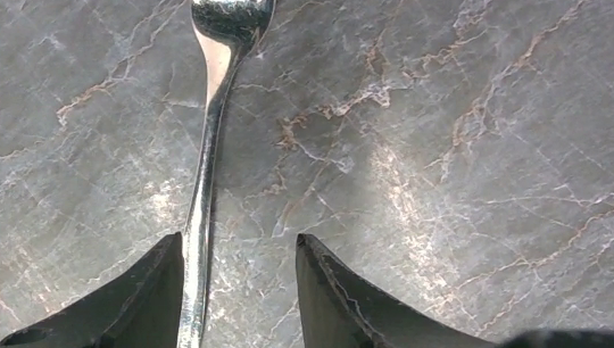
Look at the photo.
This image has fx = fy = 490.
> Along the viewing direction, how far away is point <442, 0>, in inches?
6.1 in
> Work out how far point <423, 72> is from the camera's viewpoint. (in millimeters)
161 mm
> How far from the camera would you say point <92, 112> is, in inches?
6.5 in
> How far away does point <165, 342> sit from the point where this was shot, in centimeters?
10.3 cm
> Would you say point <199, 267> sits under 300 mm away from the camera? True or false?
True
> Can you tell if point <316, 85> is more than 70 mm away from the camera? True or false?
True
